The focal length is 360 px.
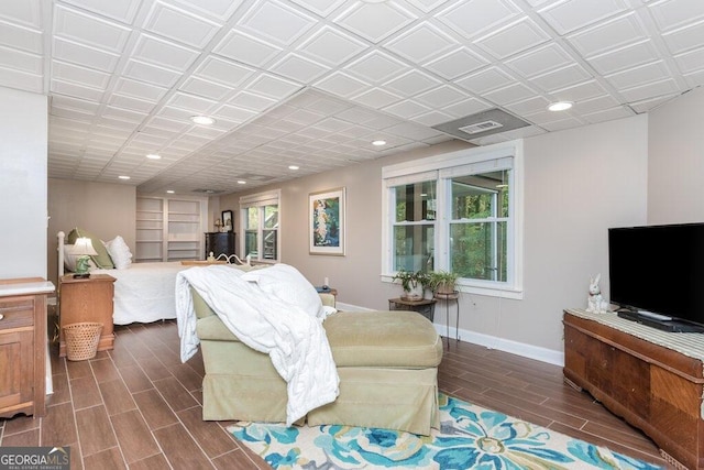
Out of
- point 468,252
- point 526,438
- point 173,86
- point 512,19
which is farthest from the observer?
point 468,252

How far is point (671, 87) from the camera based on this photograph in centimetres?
243

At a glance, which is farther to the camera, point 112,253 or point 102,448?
point 112,253

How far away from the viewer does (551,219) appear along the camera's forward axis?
3.45m

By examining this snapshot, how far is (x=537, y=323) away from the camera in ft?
11.6

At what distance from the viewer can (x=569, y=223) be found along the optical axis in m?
3.34

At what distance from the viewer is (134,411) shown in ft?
7.85

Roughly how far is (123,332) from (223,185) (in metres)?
3.75

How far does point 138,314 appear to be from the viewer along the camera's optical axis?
15.6 ft

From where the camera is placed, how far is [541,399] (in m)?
2.62

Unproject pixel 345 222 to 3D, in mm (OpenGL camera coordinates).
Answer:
(-92, 183, -5500)

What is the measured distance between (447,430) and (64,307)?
3.79 metres

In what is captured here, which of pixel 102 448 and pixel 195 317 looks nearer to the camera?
pixel 102 448

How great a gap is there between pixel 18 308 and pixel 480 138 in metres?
3.88

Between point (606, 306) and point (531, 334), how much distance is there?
883 mm

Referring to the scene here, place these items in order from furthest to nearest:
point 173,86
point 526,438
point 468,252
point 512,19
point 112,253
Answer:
point 112,253 > point 468,252 > point 173,86 > point 526,438 > point 512,19

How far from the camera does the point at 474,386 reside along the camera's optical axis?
2.83m

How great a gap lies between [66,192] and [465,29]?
24.7 ft

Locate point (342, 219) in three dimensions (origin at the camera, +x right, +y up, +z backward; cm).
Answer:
(-14, 23, -553)

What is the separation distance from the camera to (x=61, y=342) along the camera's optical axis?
3533mm

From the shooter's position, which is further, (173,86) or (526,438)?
(173,86)

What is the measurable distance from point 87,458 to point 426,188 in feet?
12.8

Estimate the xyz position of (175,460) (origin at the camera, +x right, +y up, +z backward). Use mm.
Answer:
(-898, -1147, -1850)
